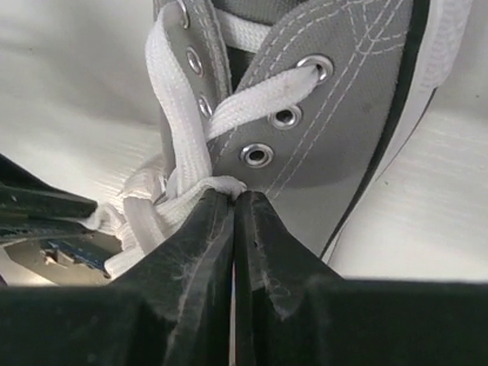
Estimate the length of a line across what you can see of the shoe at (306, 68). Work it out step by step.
True span ≈ 7.9 cm
Edge pixels: (148, 38), (432, 92)
Span in pixels = √((432 − 148)² + (92 − 38)²) = 289 px
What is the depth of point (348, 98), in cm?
13.4
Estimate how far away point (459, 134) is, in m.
0.164
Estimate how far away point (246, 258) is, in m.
0.100
